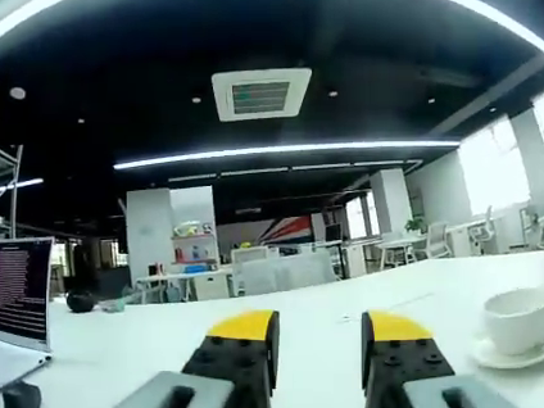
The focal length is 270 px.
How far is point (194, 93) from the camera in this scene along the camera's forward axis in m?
2.81

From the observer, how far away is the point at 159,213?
4675mm

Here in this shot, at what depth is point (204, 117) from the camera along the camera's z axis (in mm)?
3299

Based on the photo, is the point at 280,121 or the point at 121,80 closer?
the point at 121,80

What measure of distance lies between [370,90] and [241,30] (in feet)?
5.93

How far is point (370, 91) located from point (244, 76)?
1.70 m

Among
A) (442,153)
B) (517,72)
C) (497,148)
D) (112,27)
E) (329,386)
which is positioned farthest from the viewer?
(442,153)

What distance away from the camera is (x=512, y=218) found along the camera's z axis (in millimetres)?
3200

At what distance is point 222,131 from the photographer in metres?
3.70

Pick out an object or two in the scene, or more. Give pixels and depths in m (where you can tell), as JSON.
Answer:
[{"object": "laptop", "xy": [4, 307]}, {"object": "white table", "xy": [306, 371], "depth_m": 0.341}, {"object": "dark mouse", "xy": [21, 402]}, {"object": "white coffee cup", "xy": [524, 317], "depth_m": 0.173}]

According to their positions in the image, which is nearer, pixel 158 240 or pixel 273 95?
pixel 273 95

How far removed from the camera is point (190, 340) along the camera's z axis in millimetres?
542

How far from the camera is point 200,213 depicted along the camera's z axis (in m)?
4.50

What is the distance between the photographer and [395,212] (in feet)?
15.84

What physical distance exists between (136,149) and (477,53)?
493.4 cm

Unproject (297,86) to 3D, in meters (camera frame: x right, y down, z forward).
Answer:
(0.229, -1.173, 2.530)

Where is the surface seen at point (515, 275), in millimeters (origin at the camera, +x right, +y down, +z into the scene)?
(595, 196, 456)

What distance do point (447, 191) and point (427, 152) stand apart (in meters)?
0.95
